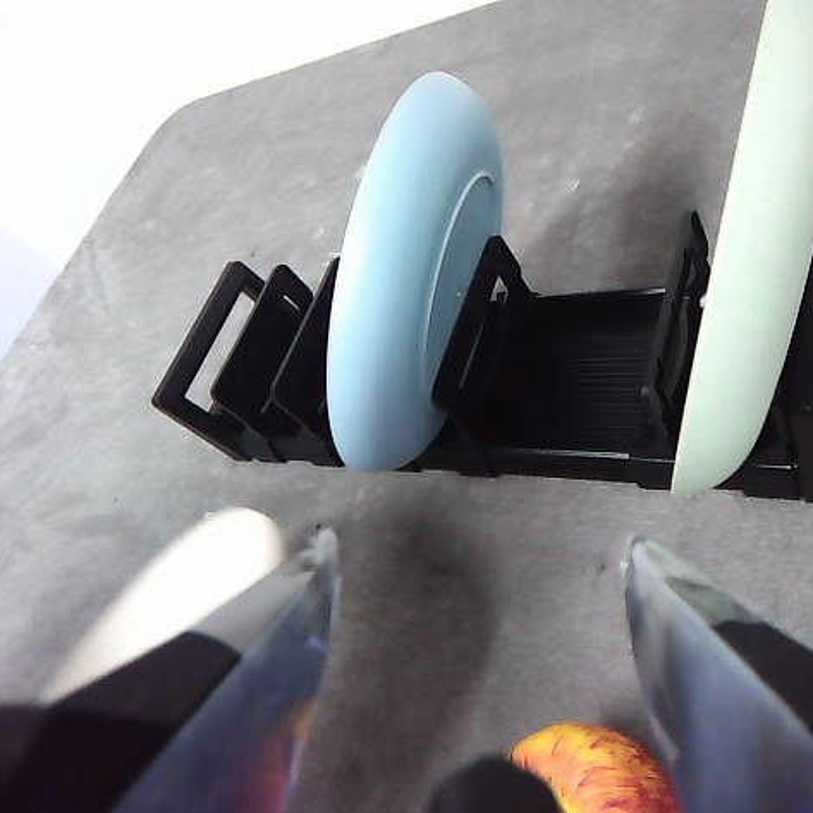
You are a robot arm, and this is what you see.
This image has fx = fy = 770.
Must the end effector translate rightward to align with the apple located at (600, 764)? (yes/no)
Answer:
Yes
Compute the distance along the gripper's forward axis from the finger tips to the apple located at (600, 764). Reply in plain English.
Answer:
Counting only the direction the gripper points, the apple located at (600, 764) is ahead of the jaw tips by 8.8 cm.
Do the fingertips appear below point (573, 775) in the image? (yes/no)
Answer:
No.
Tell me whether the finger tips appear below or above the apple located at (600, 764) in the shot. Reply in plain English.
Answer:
The finger tips appear above the apple located at (600, 764) in the shot.
